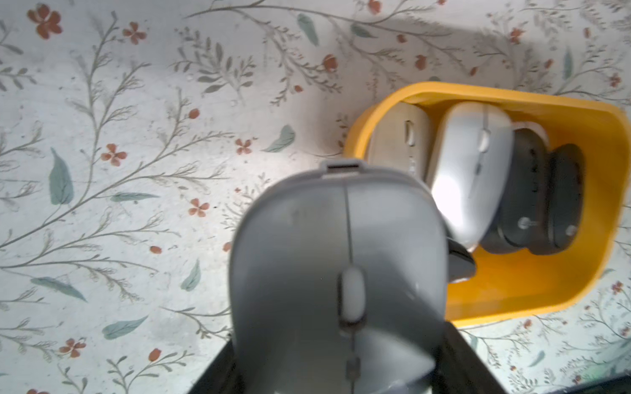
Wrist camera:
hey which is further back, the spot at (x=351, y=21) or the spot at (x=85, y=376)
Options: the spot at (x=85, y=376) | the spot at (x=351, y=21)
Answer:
the spot at (x=85, y=376)
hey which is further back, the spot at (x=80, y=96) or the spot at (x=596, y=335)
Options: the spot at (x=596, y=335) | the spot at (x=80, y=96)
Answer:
the spot at (x=596, y=335)
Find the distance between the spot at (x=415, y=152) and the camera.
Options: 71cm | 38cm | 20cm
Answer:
20cm
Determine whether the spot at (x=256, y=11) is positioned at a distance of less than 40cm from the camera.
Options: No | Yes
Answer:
Yes
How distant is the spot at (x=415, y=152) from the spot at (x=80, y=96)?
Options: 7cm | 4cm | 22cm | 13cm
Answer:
22cm
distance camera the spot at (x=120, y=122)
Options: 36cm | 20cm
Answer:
20cm
